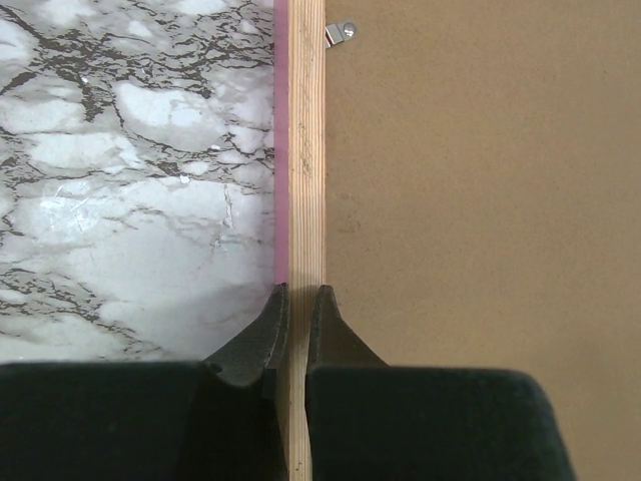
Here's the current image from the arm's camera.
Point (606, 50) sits 218 millimeters from the camera.
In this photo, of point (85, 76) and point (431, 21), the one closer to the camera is point (85, 76).
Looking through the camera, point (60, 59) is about 135 millimeters away.
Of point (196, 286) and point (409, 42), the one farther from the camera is point (409, 42).
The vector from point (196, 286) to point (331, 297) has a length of 57 millimeters.
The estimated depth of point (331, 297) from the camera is 129 millimeters.
